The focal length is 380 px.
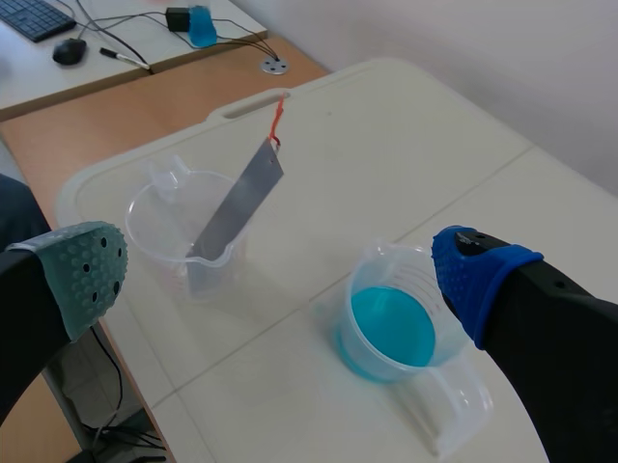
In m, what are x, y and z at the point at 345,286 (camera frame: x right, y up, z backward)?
(0.028, -0.054, -0.357)

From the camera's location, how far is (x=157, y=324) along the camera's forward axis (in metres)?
0.32

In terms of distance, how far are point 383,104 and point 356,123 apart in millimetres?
61

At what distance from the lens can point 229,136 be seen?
0.46 meters

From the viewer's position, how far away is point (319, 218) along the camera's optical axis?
1.319ft

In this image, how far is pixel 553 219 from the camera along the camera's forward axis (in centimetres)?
42.9

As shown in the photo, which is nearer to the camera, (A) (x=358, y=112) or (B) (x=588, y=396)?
(B) (x=588, y=396)

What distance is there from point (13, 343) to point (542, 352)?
108 mm

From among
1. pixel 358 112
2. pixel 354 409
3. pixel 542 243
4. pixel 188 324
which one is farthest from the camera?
pixel 358 112

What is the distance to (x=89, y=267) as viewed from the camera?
0.310ft

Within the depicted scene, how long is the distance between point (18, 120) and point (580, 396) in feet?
3.19

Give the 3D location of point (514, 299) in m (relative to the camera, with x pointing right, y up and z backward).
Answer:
(0.044, -0.015, -0.083)

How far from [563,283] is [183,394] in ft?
0.94

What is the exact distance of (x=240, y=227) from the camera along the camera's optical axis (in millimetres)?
282

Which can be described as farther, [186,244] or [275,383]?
[186,244]

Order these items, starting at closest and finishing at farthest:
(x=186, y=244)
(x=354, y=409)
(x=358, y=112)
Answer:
(x=354, y=409) < (x=186, y=244) < (x=358, y=112)

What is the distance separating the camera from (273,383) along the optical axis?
30.1cm

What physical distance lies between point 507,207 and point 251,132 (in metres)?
0.32

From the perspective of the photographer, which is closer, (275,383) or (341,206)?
(275,383)

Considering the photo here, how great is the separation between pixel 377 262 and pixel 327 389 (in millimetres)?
110

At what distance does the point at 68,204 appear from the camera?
15.11 inches

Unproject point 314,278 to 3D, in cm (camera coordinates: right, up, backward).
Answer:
(-0.1, -4.6, -36.0)

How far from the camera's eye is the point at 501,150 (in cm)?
49.1
